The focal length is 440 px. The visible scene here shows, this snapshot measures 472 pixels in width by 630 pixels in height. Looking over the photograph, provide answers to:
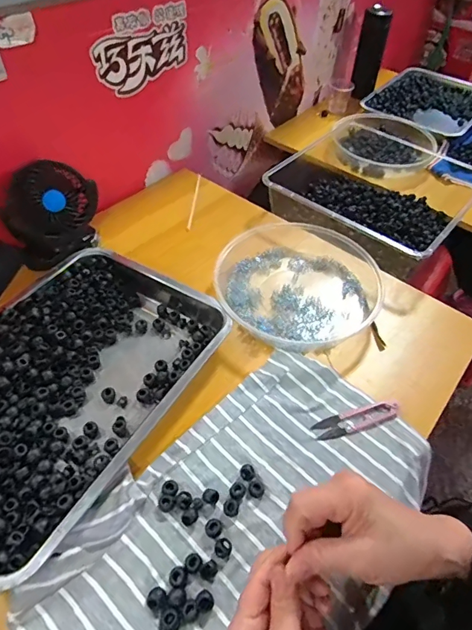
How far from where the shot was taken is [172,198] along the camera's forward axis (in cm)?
76.4

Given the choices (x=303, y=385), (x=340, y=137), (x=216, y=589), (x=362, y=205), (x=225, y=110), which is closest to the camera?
(x=216, y=589)

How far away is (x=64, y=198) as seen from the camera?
23.38 inches

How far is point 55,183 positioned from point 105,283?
0.15 m

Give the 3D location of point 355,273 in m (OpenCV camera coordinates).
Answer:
(0.178, -0.062, 0.643)

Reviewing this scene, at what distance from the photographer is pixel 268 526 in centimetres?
42.6

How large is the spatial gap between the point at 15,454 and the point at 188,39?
0.64 meters

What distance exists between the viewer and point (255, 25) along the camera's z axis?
2.587 ft

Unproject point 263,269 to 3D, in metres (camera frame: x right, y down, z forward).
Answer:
(0.041, -0.069, 0.646)

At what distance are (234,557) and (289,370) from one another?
0.20 metres

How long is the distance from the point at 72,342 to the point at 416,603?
0.43m

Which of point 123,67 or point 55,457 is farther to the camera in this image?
point 123,67

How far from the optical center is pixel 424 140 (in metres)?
0.95

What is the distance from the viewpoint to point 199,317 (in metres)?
0.57

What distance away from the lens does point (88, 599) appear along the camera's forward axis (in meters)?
0.39

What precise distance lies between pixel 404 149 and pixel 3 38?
750 millimetres

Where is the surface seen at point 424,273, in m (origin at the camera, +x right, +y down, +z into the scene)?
(0.326, -0.073, 0.737)

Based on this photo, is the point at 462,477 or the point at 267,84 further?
the point at 462,477

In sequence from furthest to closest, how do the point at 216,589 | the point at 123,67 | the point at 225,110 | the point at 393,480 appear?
1. the point at 225,110
2. the point at 123,67
3. the point at 393,480
4. the point at 216,589

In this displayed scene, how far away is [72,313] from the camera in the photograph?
0.56 meters

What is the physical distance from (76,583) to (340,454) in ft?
0.88

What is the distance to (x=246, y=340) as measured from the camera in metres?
0.57

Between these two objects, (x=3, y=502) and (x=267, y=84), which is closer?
(x=3, y=502)
